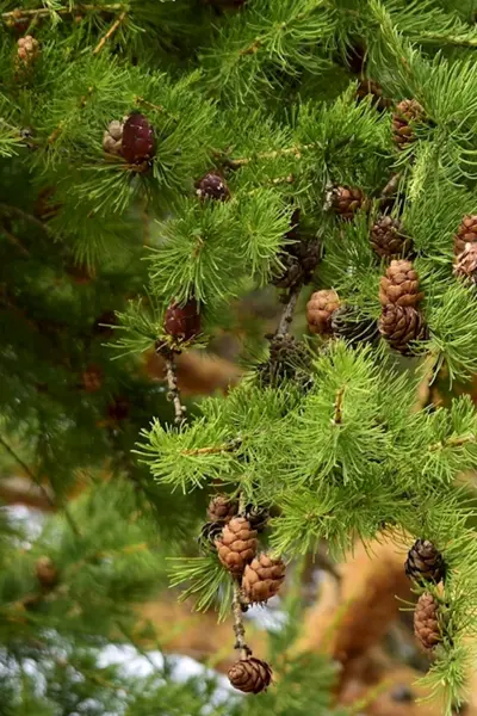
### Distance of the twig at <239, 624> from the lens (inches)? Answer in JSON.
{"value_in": 32.2}

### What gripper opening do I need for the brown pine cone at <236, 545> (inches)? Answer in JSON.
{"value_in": 0.8}

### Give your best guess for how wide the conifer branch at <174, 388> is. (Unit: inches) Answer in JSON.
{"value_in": 0.2}

